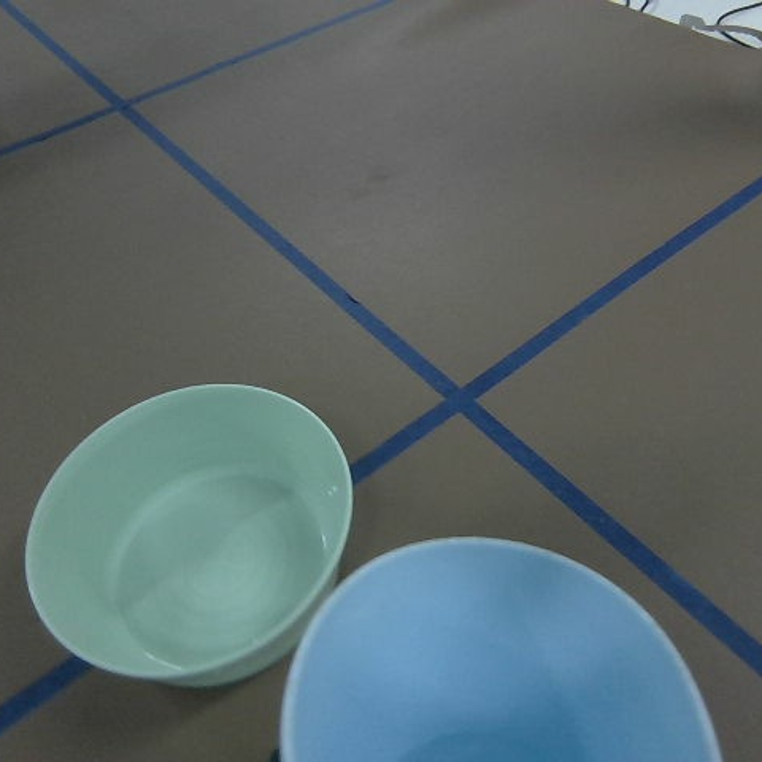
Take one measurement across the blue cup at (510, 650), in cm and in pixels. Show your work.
Physical size ≈ 8.6 cm
Endpoints: (297, 650), (677, 650)
Size in pixels = 677 - 297 = 380 px
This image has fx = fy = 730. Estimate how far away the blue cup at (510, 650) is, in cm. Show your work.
Distance = focal length · physical size / size in pixels = 730 · 8.6 / 380 = 16.5 cm
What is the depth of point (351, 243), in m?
0.45
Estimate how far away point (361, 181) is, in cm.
48.8
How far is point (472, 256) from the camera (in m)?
0.43
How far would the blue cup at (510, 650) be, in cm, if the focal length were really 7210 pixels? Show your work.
Distance = focal length · physical size / size in pixels = 7210 · 8.6 / 380 = 163.2 cm
